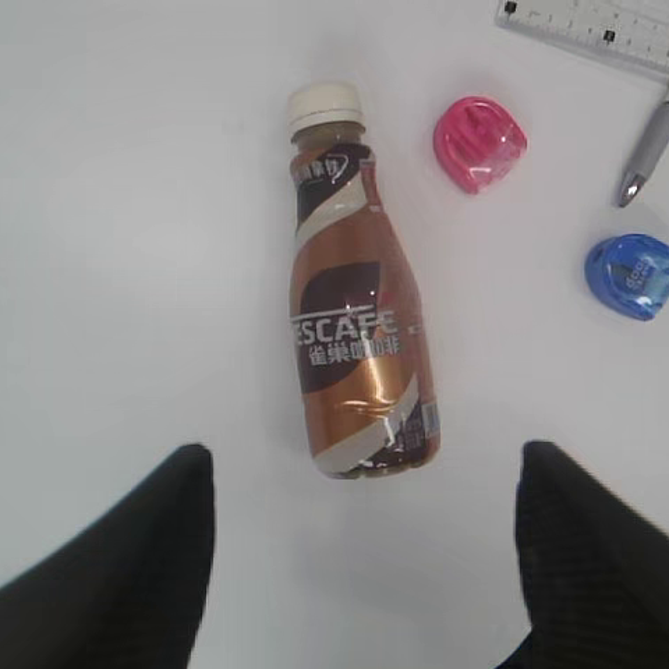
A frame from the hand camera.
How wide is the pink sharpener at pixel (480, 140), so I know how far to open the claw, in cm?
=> 3.9
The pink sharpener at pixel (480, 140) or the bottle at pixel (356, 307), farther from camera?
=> pink sharpener
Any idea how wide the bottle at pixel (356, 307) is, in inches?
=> 2.0
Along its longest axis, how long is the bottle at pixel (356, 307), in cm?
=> 16.3
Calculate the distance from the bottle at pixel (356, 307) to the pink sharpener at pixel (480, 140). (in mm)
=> 109
